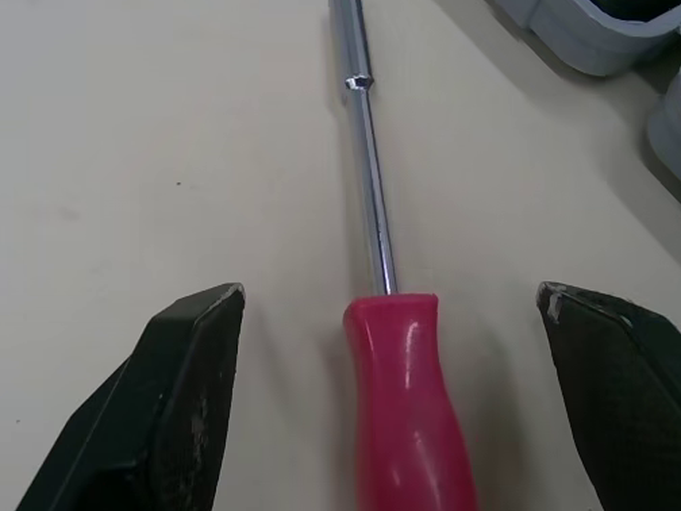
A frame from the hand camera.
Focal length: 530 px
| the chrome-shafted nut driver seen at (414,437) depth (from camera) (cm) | 8.9 |
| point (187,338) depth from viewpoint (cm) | 7.4 |
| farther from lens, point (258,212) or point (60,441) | point (258,212) |
